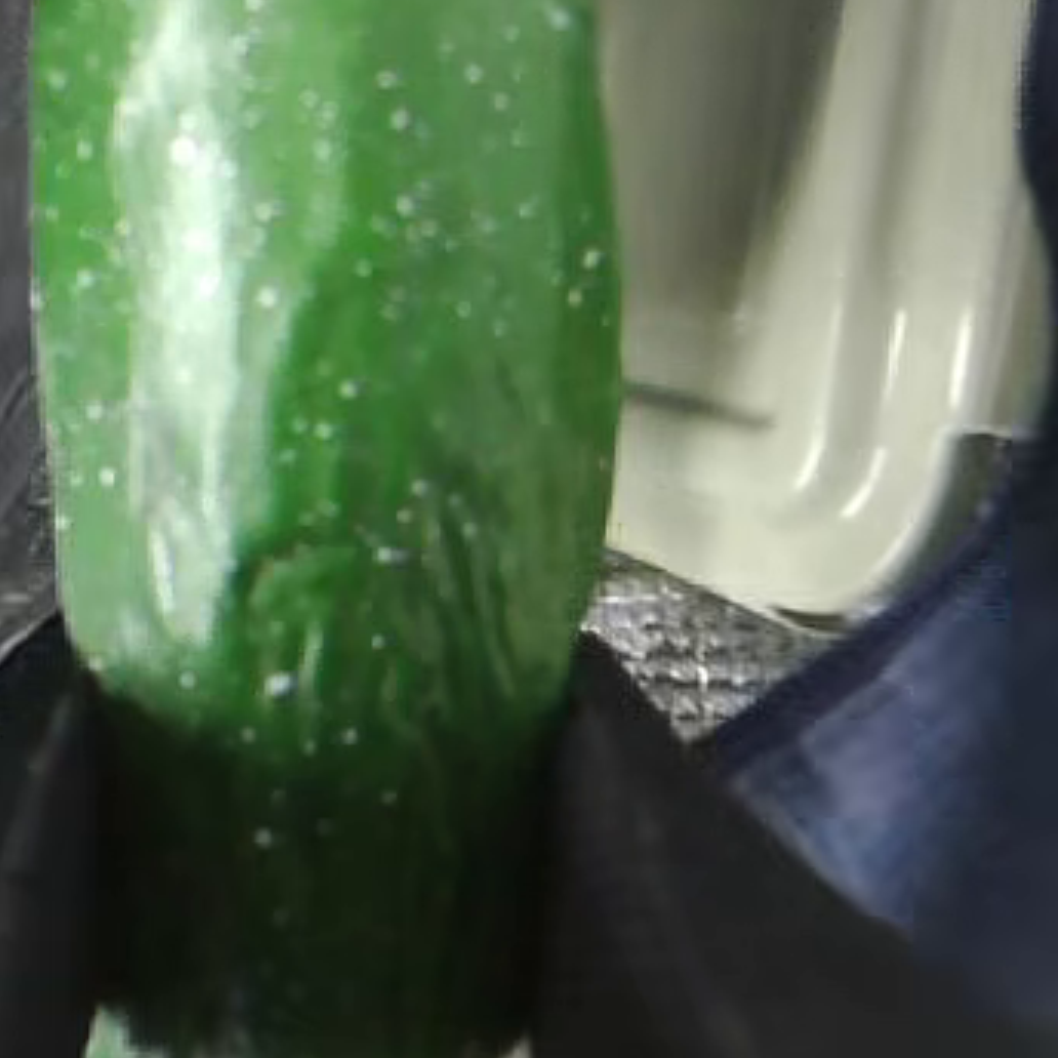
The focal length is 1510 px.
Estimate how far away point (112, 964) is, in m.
0.10
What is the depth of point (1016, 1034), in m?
0.07
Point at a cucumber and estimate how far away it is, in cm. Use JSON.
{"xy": [327, 259], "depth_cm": 9.0}
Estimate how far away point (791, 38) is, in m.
0.20
